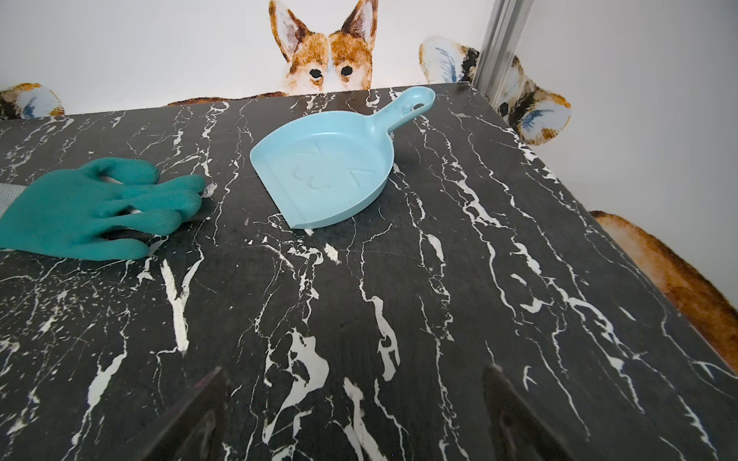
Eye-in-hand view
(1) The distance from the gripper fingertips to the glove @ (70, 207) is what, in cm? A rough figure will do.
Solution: 28
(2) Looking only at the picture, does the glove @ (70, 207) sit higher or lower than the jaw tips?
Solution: higher
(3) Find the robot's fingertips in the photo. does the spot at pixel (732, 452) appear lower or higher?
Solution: lower
